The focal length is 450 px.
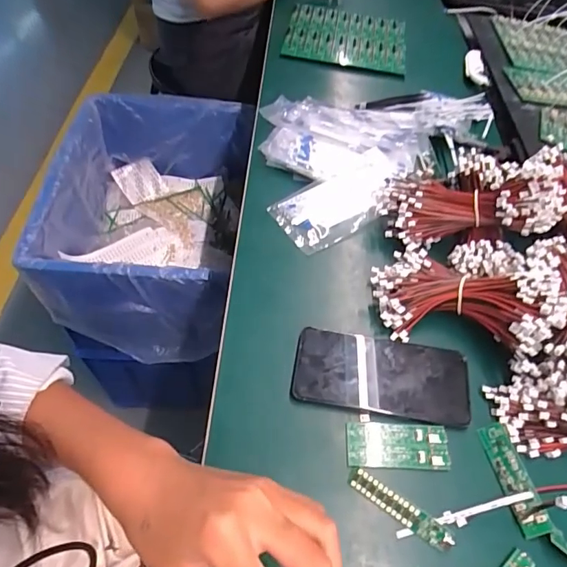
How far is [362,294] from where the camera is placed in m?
0.46

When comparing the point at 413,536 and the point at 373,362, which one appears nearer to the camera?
the point at 413,536

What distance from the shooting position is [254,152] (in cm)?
54.0

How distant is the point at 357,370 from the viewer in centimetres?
39.9

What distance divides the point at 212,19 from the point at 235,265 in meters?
0.61

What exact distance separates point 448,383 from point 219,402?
0.20m

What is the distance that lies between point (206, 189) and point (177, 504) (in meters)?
0.75

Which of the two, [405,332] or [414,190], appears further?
[414,190]

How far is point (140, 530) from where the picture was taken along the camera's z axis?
9.53 inches

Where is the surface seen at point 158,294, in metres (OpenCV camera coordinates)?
(-0.179, 0.016, 0.655)

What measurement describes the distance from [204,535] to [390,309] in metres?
0.26

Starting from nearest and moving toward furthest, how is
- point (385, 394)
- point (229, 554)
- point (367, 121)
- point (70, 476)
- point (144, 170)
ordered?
1. point (229, 554)
2. point (385, 394)
3. point (70, 476)
4. point (367, 121)
5. point (144, 170)

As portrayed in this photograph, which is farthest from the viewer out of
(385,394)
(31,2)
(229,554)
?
(31,2)

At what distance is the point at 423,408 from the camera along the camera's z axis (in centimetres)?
38.3

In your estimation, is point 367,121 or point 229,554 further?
point 367,121

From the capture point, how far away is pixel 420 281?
0.42 metres

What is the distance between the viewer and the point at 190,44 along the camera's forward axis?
0.92 metres

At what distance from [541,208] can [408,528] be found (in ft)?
1.03

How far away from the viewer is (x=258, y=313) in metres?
0.43

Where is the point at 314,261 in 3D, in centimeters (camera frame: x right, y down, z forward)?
(3.2, -2.4, 46.9)

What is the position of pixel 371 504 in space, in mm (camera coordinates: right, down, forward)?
(68, 171, 347)

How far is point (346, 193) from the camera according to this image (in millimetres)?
509

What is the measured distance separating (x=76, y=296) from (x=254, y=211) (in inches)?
12.64
